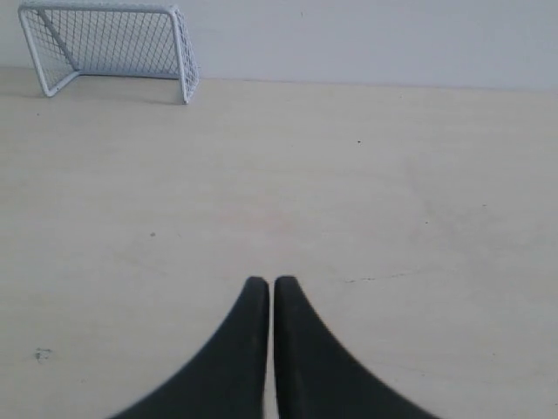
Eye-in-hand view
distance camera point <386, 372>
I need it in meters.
0.288
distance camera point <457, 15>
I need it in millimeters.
582
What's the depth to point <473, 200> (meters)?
0.437
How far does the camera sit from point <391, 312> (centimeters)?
32.6
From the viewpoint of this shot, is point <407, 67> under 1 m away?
yes
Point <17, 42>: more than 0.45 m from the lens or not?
yes
